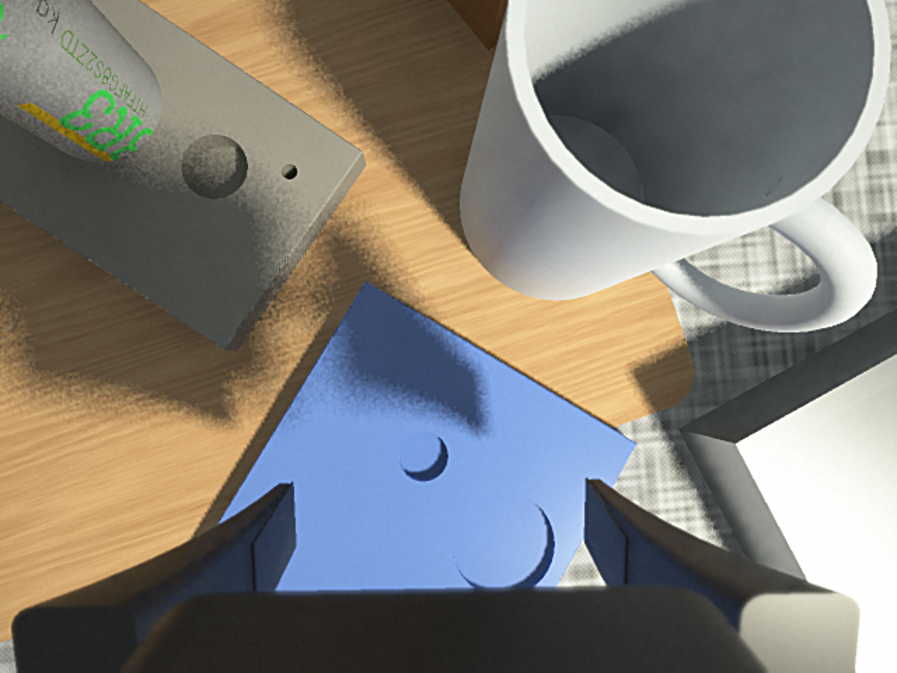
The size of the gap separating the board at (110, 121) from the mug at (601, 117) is 3.4 cm.
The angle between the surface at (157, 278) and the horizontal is 0°.
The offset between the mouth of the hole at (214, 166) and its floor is 1.0 cm.
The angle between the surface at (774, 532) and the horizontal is 89°.
